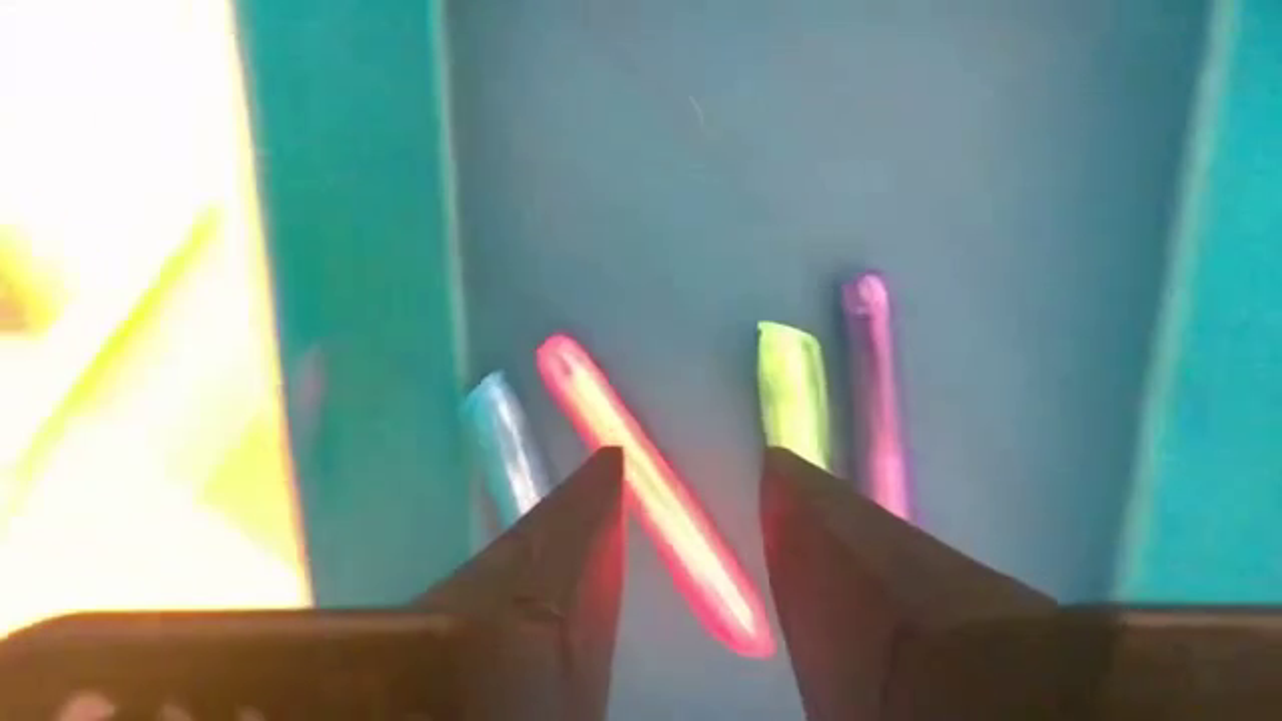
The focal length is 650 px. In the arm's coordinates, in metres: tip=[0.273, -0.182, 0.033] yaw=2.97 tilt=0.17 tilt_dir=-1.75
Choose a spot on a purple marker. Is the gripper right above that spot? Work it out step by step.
Purple marker: at (872, 401)
Where the gripper would land: (679, 405)
Error right in the picture ≈ 0.044 m
Error up in the picture ≈ 0.003 m
Picture right, in the arm's axes = (cos(yaw), sin(yaw)) = (cos(2.97), sin(2.97)) = (-0.985, 0.171)
Picture up, in the arm's axes = (-sin(yaw), cos(yaw)) = (-0.171, -0.985)
Move = error right × picture right + error up × picture up = 0.044 × (-0.985, 0.171) + 0.003 × (-0.171, -0.985) = (-0.044, 0.005) m
New position = tip + move = (0.273, -0.182) + (-0.044, 0.005) = (0.229, -0.177) m
Distance to move = √((-0.044)² + 0.005²) = 0.044 m
Lined up (within 0.02 m)? 0.044 ≥ 0.02, so no
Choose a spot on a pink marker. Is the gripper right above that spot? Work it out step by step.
Pink marker: at (654, 499)
Where the gripper would land: (679, 405)
Error right in the picture ≈ -0.005 m
Error up in the picture ≈ -0.022 m
Picture right, in the arm's axes = (cos(yaw), sin(yaw)) = (cos(2.97), sin(2.97)) = (-0.985, 0.171)
Picture up, in the arm's axes = (-sin(yaw), cos(yaw)) = (-0.171, -0.985)
Move = error right × picture right + error up × picture up = -0.005 × (-0.985, 0.171) + (-0.022) × (-0.171, -0.985) = (0.009, 0.021) m
New position = tip + move = (0.273, -0.182) + (0.009, 0.021) = (0.282, -0.161) m
Distance to move = √(0.009² + 0.021²) = 0.023 m
Lined up (within 0.02 m)? 0.023 ≥ 0.02, so no
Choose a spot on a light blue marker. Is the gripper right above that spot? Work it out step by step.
Light blue marker: at (501, 445)
Where the gripper would land: (679, 405)
Error right in the picture ≈ -0.041 m
Error up in the picture ≈ -0.008 m
Picture right, in the arm's axes = (cos(yaw), sin(yaw)) = (cos(2.97), sin(2.97)) = (-0.985, 0.171)
Picture up, in the arm's axes = (-sin(yaw), cos(yaw)) = (-0.171, -0.985)
Move = error right × picture right + error up × picture up = -0.041 × (-0.985, 0.171) + (-0.008) × (-0.171, -0.985) = (0.042, 0.001) m
New position = tip + move = (0.273, -0.182) + (0.042, 0.001) = (0.315, -0.181) m
Distance to move = √(0.042² + 0.001²) = 0.042 m
Lined up (within 0.02 m)? 0.042 ≥ 0.02, so no
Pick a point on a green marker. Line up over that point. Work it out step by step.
Green marker: at (792, 391)
Where the gripper would land: (679, 405)
Error right in the picture ≈ 0.026 m
Error up in the picture ≈ 0.004 m
Picture right, in the arm's axes = (cos(yaw), sin(yaw)) = (cos(2.97), sin(2.97)) = (-0.985, 0.171)
Picture up, in the arm's axes = (-sin(yaw), cos(yaw)) = (-0.171, -0.985)
Move = error right × picture right + error up × picture up = 0.026 × (-0.985, 0.171) + 0.004 × (-0.171, -0.985) = (-0.026, 0.001) m
New position = tip + move = (0.273, -0.182) + (-0.026, 0.001) = (0.247, -0.181) m
Distance to move = √((-0.026)² + 0.001²) = 0.026 m
Lined up already (within 0.02 m)? 0.026 ≥ 0.02, so no
